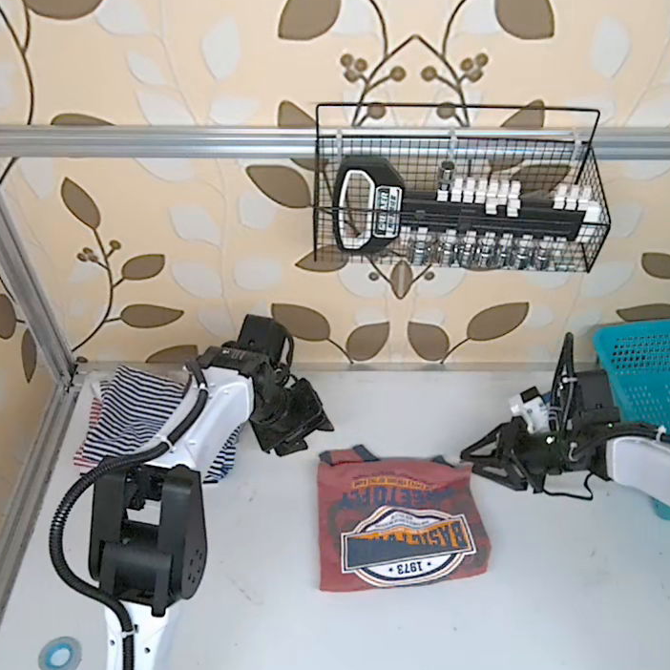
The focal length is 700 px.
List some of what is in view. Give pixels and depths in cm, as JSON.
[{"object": "blue tape roll", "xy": [62, 656], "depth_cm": 90.3}, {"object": "black socket tool set", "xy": [467, 221], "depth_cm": 84.5}]
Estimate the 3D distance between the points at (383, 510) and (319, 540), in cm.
10.1
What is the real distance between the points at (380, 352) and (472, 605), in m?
0.495
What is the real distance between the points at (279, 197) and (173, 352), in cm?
37.2
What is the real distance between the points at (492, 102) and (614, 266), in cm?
33.5
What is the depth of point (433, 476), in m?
1.017
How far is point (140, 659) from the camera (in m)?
0.640
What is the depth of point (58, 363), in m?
1.232
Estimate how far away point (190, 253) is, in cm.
109.1
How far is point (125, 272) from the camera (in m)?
1.114
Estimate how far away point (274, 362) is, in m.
0.891
